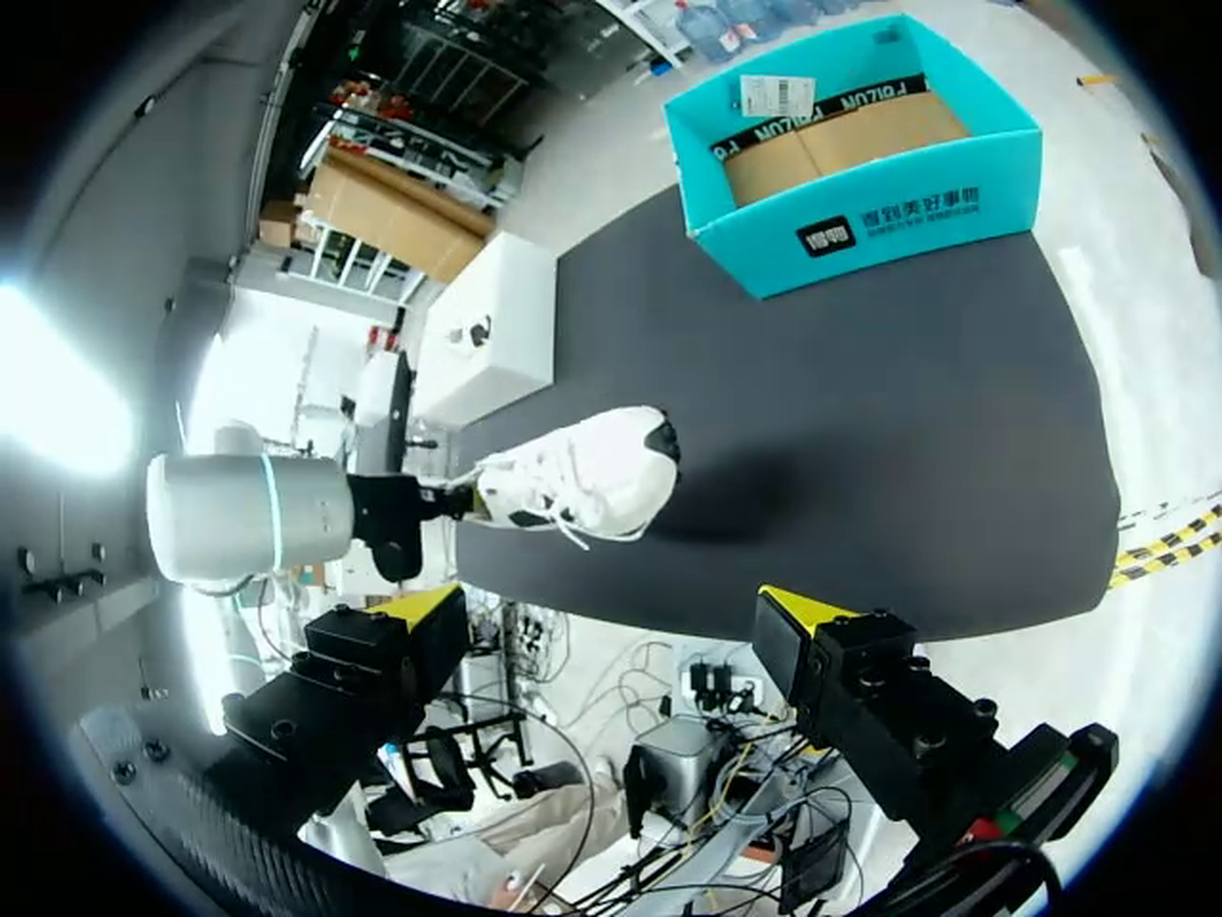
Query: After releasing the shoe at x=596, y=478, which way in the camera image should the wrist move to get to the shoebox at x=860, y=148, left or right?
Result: right
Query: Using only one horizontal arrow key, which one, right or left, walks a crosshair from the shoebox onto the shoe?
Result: left
